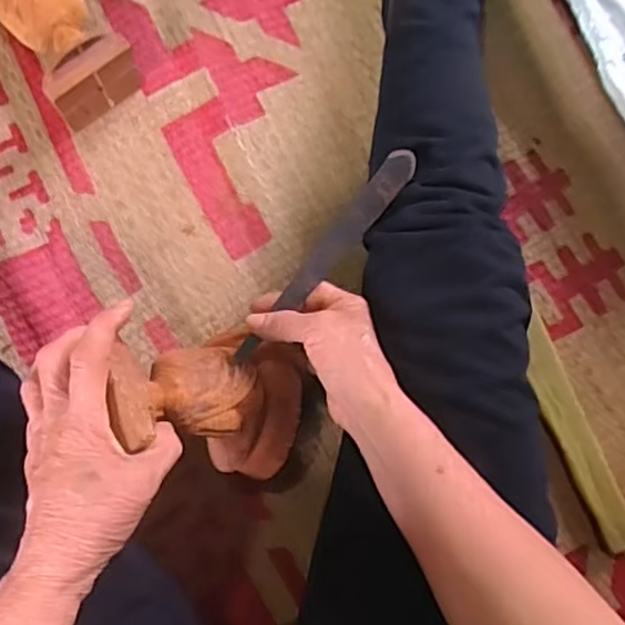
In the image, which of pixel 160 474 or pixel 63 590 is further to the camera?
pixel 160 474

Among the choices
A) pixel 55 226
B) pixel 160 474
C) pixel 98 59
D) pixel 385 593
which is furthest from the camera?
pixel 55 226

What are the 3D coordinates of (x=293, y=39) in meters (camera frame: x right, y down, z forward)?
(-0.018, -0.253, 0.619)

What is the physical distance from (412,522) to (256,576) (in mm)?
225

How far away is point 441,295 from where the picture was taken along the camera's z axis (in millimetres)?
458

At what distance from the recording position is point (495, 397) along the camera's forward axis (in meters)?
0.44

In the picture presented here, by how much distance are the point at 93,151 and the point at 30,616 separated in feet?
1.30

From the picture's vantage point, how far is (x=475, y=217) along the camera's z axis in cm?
47.3

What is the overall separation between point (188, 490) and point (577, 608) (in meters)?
0.34

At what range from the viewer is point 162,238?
23.30 inches

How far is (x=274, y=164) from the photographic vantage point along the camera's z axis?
0.60m

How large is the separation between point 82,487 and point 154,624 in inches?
4.85

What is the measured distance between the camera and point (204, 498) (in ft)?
1.88

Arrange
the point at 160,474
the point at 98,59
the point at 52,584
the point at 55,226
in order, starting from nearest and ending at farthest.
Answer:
the point at 52,584
the point at 160,474
the point at 98,59
the point at 55,226

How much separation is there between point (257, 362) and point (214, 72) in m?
0.28

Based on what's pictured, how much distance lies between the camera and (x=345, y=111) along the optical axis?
614mm

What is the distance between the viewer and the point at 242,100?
2.002 feet

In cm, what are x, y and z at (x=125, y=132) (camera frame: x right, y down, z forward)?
(-16.6, -16.0, 59.6)

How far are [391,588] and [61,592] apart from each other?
0.21 metres

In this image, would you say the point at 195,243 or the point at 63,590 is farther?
the point at 195,243

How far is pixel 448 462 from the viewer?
0.40 m

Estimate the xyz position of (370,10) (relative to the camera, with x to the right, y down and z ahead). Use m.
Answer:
(0.054, -0.280, 0.621)

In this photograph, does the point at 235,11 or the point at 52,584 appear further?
the point at 235,11
